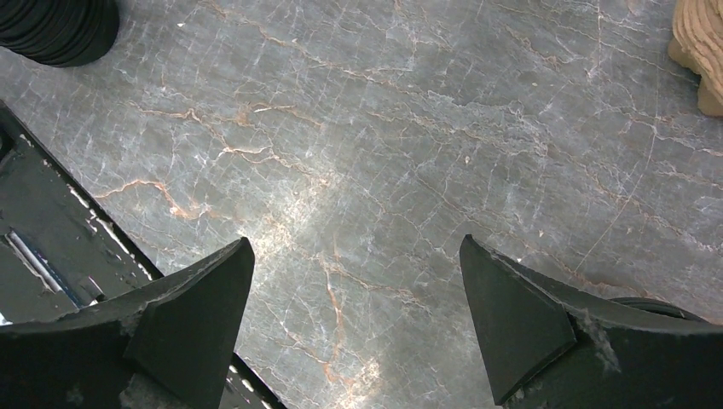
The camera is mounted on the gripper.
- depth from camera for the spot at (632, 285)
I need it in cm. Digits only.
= 24.6
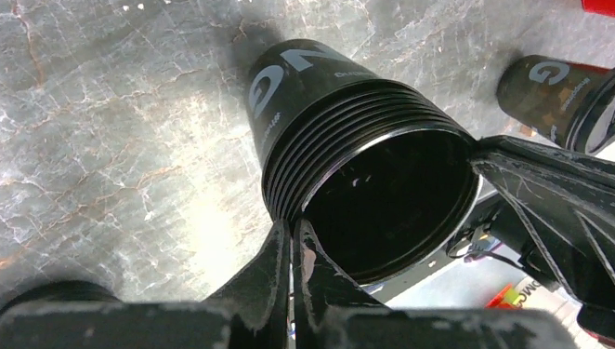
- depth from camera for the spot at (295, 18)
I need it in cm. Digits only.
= 25.1
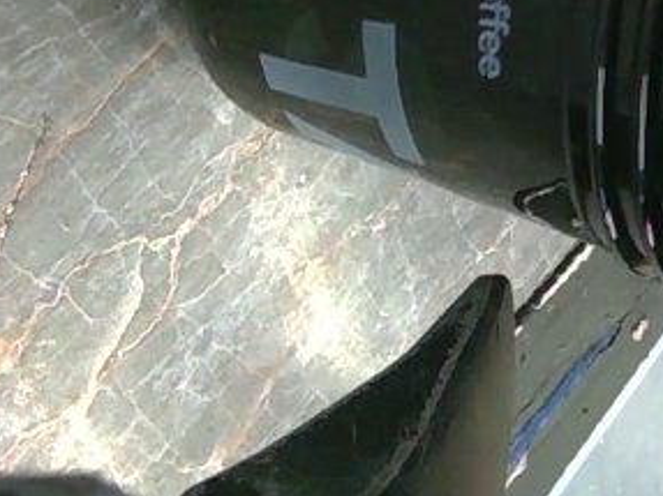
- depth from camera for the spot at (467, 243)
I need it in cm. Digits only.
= 32.2
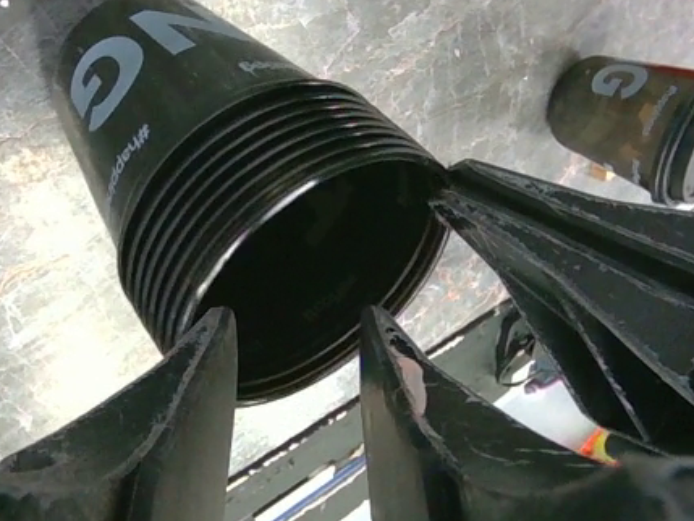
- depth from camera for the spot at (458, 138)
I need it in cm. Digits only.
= 42.6
